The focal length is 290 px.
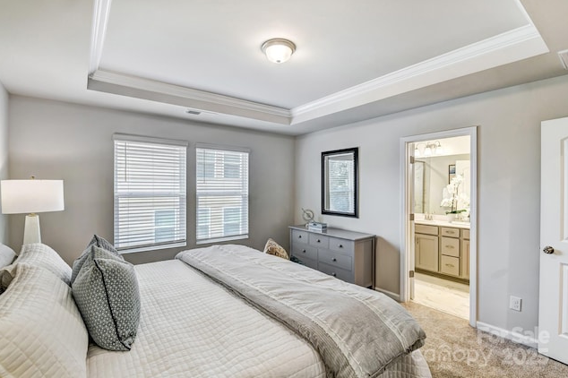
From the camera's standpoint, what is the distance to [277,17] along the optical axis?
1.97 m

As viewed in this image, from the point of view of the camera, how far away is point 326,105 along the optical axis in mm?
3722

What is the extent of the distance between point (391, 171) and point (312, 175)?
1482 millimetres

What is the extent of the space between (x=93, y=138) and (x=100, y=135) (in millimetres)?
81

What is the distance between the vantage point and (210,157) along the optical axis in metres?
4.25

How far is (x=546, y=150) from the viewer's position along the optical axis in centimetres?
237

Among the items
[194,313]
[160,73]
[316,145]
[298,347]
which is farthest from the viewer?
[316,145]

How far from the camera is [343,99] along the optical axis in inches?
137

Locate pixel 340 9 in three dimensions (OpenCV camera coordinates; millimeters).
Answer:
(368, -1161, 1885)

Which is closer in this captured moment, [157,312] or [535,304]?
[157,312]

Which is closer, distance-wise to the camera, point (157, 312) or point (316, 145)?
point (157, 312)

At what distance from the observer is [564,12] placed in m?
1.58

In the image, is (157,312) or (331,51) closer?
(157,312)

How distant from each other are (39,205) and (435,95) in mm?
3837

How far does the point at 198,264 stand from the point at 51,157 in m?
2.09

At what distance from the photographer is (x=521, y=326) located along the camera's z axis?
2.63 metres

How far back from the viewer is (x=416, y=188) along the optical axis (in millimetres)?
5531

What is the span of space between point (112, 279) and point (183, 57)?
1945mm

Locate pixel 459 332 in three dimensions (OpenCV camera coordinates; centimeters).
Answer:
(169, 139, 282)

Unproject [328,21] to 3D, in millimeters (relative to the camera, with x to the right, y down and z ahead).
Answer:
(308, -1161, 2026)

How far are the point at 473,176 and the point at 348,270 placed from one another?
1.77 metres

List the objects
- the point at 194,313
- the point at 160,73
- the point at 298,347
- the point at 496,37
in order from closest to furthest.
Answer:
the point at 298,347
the point at 194,313
the point at 496,37
the point at 160,73

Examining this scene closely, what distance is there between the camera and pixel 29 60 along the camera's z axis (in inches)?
85.9
